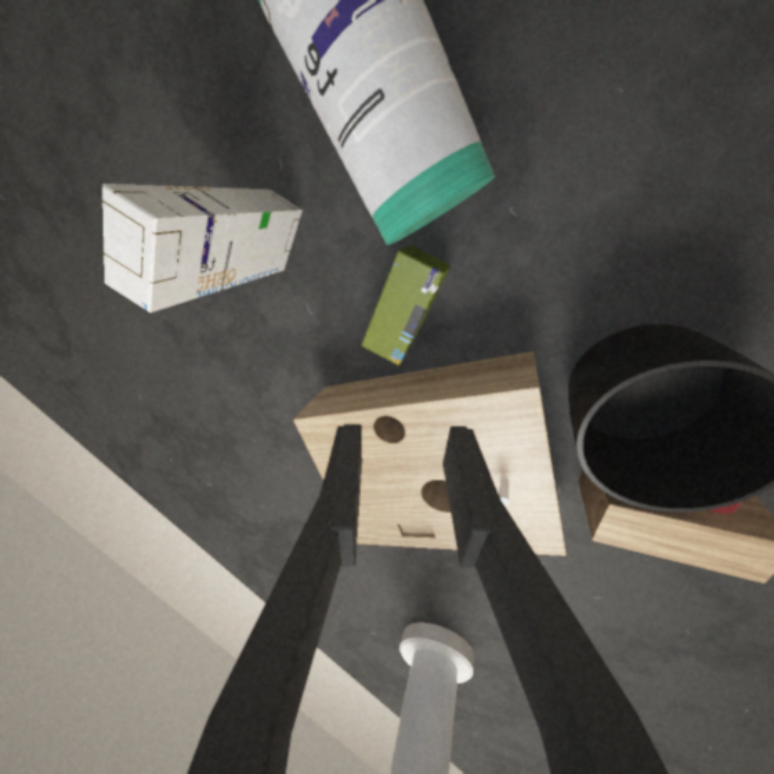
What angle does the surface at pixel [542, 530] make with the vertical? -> about 90 deg
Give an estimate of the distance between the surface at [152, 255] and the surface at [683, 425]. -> about 0.298 meters
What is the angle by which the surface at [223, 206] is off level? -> about 90 deg
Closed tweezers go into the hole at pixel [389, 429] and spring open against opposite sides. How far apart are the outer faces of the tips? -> about 0.022 meters
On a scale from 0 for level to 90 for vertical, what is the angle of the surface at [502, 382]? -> about 90 deg
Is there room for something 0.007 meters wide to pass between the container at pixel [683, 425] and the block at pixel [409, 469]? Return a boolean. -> true
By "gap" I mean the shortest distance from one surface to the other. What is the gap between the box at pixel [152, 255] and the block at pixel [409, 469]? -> about 0.096 meters
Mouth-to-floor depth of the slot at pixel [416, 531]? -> about 0.004 meters
